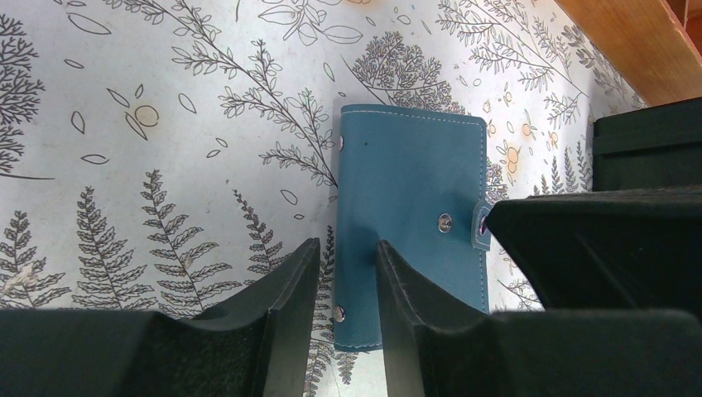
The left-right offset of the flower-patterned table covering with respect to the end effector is 6.1 cm left.
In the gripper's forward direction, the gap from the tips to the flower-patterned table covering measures 2.7 cm.
